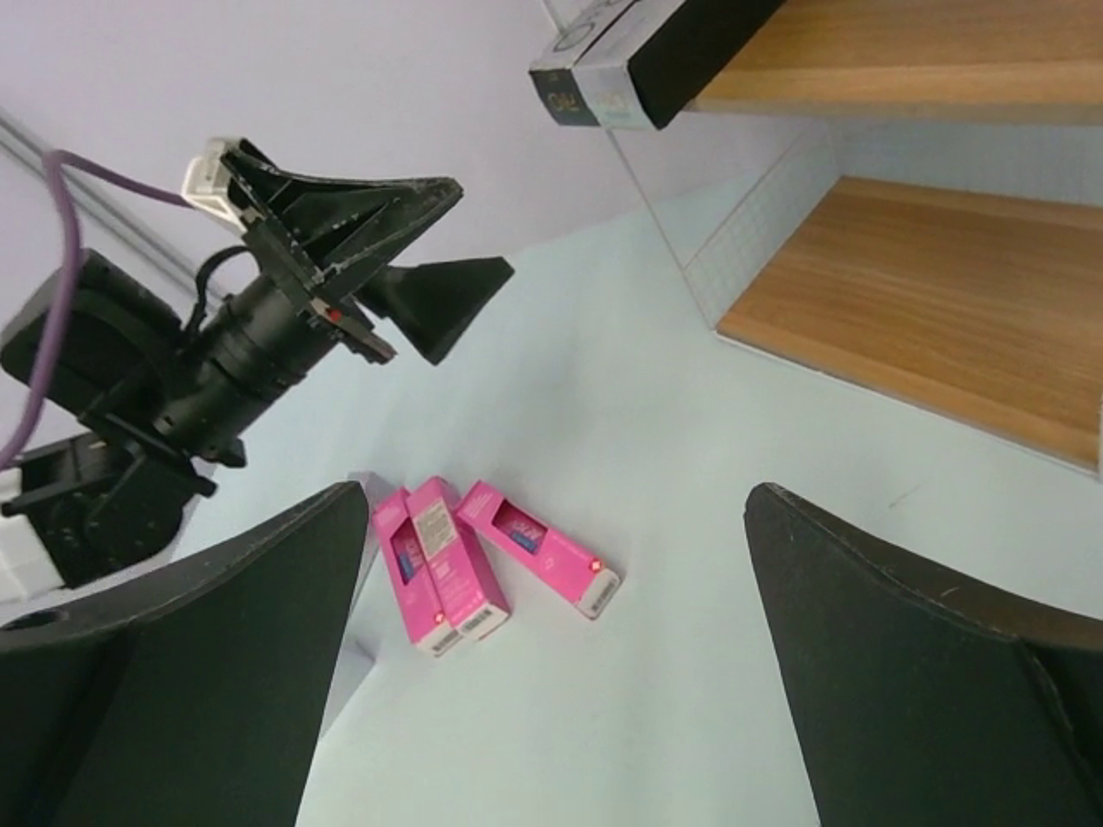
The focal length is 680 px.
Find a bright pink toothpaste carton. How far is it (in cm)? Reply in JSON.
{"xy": [564, 564], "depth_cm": 49.5}
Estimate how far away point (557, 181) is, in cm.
73.9
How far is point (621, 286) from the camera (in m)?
0.689
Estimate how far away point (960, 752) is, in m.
0.070
